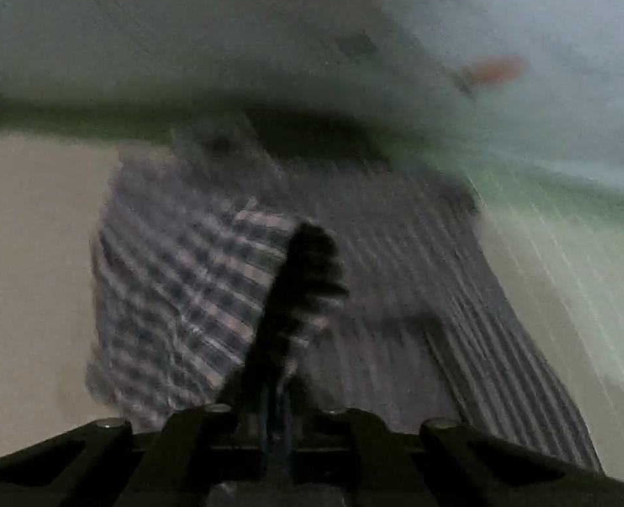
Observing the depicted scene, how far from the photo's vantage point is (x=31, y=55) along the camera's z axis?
1.243 ft

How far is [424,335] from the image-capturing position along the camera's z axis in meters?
0.28

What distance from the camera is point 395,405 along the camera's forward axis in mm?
244

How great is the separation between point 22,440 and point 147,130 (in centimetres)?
33.2

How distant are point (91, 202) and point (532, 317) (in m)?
0.38

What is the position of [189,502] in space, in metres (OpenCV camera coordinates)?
(-0.018, 0.037, 0.064)

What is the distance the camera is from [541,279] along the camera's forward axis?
16.97 inches

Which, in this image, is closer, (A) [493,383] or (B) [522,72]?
(A) [493,383]

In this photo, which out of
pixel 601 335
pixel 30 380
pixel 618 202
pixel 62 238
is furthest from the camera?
pixel 618 202

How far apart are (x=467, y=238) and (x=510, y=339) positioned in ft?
0.41

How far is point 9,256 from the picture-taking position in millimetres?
313

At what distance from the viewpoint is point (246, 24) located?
36.4 cm

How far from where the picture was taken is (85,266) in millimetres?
324

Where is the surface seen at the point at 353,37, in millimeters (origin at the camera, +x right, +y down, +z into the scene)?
(36, -177, 374)

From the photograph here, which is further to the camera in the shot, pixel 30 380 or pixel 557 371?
pixel 557 371

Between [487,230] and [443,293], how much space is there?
0.575 ft

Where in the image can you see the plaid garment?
(185, 293)

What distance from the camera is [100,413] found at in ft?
0.81
